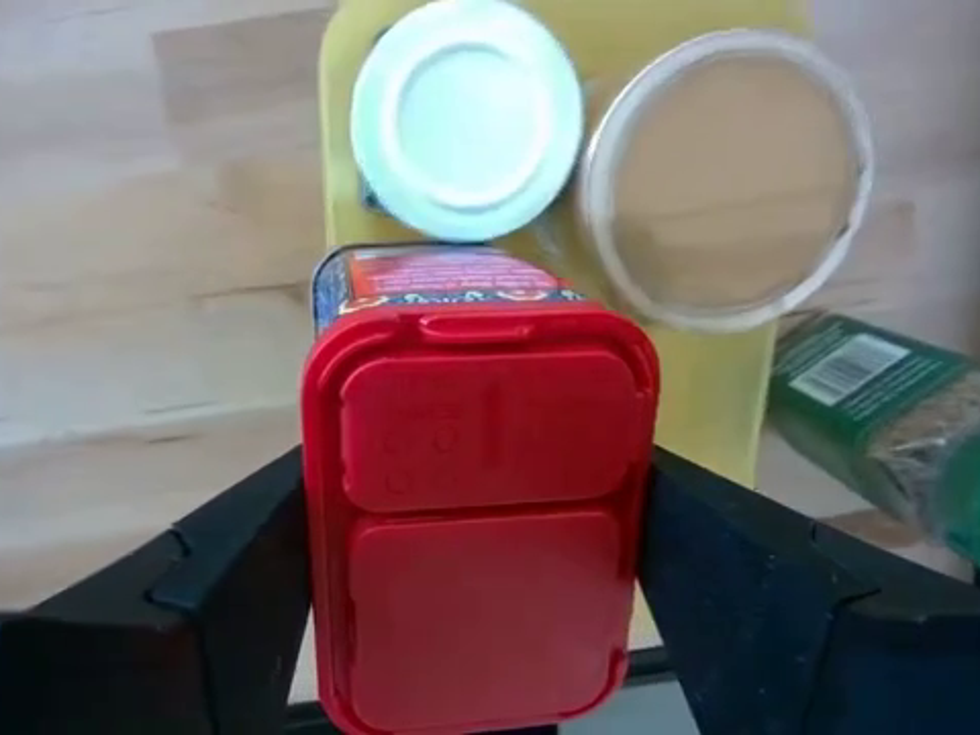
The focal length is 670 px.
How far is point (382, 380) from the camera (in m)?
0.08
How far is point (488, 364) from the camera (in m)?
0.08
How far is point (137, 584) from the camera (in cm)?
6.2
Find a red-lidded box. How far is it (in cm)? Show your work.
Location: (478, 401)
Edge pixels: (307, 488), (642, 488)
Size in the image = 642 - 307 = 335 px
Actual size ≈ 4.4 cm
Depth = focal length · actual size / size in the image = 670 · 4.4 / 335 = 8.8 cm
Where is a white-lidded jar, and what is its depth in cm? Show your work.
Location: (464, 109)
Edge pixels: (352, 120), (582, 120)
Size in the image = 582 - 352 = 230 px
Actual size ≈ 4.4 cm
Depth = focal length · actual size / size in the image = 670 · 4.4 / 230 = 12.8 cm
